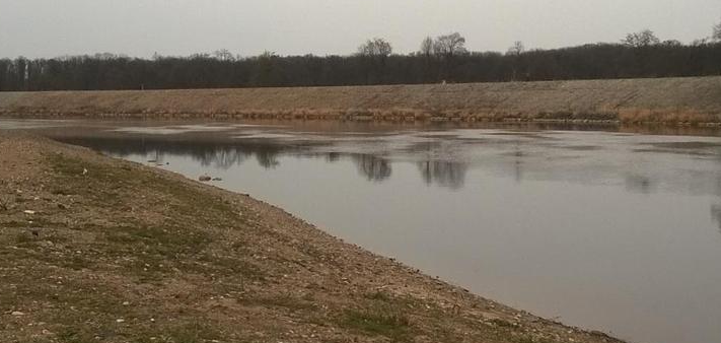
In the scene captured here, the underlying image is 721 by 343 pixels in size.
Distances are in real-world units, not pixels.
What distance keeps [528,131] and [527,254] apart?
1750 inches

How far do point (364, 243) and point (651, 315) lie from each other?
23.4 ft

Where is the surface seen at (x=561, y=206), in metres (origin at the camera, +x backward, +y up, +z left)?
(-23.07, -1.04, -5.96)

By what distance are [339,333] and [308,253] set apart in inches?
221

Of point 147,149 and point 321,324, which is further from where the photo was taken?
point 147,149

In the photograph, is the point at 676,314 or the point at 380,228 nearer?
the point at 676,314

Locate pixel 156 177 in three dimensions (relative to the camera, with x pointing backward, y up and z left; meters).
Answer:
(-22.21, -0.17, 6.00)

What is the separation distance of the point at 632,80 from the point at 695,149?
124 ft

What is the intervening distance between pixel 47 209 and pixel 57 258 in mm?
3677

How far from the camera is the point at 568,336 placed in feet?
34.0

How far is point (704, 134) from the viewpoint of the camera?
52.5 metres

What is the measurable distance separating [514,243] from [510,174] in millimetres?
13614

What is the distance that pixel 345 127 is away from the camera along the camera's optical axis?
69547mm

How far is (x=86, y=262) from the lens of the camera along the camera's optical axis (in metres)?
10.7

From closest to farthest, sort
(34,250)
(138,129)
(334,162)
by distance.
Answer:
(34,250), (334,162), (138,129)

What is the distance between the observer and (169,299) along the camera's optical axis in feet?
30.7

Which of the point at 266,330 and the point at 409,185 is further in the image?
the point at 409,185

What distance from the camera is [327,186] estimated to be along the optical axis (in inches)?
1116

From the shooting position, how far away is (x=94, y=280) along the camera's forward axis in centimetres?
976

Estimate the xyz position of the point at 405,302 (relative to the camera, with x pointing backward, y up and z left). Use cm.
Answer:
(-1099, -187, -63)

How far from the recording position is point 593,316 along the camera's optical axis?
12.2m

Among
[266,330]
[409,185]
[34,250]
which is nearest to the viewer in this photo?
[266,330]

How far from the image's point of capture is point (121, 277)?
33.2 ft
